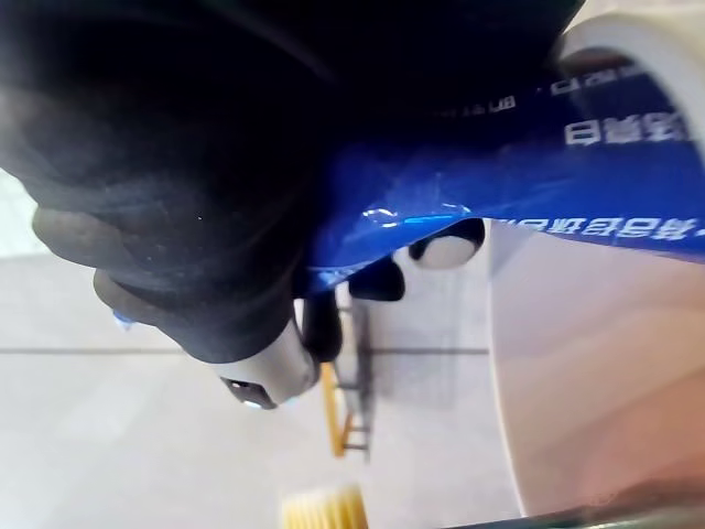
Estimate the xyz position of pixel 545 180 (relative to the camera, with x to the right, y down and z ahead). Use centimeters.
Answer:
(4.0, -1.9, 6.7)

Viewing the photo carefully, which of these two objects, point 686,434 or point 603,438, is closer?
point 686,434

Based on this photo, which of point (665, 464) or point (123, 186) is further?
point (665, 464)

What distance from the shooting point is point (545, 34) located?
0.06 metres

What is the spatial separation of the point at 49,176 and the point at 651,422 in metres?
0.22

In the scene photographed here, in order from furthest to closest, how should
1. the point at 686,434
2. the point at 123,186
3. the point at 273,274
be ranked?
the point at 686,434
the point at 273,274
the point at 123,186

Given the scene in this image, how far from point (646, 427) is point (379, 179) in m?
0.18

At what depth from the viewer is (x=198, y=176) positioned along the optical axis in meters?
0.05

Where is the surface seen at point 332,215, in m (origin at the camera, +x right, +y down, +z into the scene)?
(-0.003, -0.015, 0.079)

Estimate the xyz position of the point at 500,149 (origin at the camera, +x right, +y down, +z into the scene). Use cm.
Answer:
(3.2, -2.6, 6.7)

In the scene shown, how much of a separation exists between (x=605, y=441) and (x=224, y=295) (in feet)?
0.79

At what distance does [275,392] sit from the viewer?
10.5cm

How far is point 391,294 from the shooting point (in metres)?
0.14

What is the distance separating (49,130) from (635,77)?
0.323 ft

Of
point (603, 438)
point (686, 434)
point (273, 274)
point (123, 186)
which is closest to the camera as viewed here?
point (123, 186)

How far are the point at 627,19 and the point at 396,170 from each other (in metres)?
0.05

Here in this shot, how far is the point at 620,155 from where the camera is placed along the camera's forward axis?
63 mm

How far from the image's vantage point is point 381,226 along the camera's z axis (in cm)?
7.7

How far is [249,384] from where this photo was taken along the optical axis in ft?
0.33

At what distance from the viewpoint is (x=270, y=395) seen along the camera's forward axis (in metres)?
0.10

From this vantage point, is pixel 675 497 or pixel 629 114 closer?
pixel 629 114

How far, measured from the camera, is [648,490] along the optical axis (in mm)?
161
